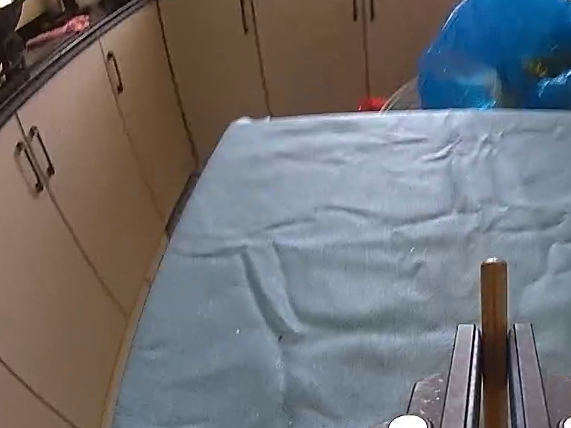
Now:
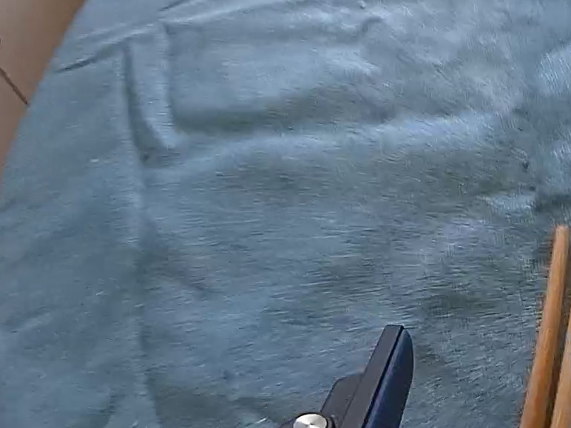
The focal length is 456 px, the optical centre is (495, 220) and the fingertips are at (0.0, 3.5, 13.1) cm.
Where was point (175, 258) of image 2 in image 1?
[313, 398]
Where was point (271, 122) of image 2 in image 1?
[366, 326]
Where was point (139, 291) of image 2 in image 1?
[287, 416]
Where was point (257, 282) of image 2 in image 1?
[370, 414]
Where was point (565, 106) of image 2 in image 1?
[536, 320]
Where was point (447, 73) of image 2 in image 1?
[467, 301]
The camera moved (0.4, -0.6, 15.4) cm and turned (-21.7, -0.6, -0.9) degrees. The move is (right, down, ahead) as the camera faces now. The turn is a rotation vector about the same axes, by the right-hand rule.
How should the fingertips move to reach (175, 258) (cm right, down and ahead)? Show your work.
In image 1: (313, 398)
Lens distortion: too large to triangulate
Depth by eye ≈ 14.5 cm
Right of the camera ≈ -12.5 cm
Down from the camera ≈ 1.5 cm
From the fingertips = (right, down, depth) - fingertips = (-12.5, 1.5, 14.5) - (0.0, 3.5, 13.1) = (-12.5, -2.0, 1.4) cm
Between the fingers? no
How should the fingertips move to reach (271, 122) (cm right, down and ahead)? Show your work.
In image 1: (366, 326)
Lens distortion: too large to triangulate
Depth by eye ≈ 17.6 cm
Right of the camera ≈ -9.6 cm
Down from the camera ≈ -4.2 cm
From the fingertips = (right, down, depth) - fingertips = (-9.6, -4.2, 17.6) - (0.0, 3.5, 13.1) = (-9.6, -7.7, 4.5) cm
Between the fingers? no
